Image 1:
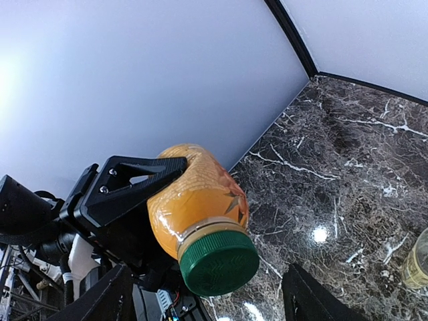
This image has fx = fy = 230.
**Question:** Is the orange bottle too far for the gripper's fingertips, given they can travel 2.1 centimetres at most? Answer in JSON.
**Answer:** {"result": true}

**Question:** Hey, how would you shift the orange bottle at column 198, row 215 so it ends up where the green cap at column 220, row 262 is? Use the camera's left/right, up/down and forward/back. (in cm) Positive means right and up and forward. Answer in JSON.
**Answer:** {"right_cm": 1.1, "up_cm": -1.8, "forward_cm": -2.2}

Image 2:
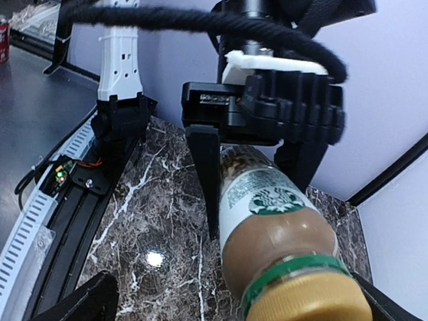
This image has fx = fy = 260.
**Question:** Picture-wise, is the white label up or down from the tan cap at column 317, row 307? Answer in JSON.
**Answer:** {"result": "up"}

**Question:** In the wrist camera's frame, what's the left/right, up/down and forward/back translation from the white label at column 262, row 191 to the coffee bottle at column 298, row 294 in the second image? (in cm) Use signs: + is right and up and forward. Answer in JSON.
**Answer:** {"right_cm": 0.3, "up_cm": -2.0, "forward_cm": -5.1}

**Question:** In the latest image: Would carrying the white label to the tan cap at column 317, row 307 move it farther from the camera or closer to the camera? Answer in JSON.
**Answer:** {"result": "closer"}

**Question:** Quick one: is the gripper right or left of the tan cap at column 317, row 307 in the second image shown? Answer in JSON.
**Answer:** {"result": "left"}

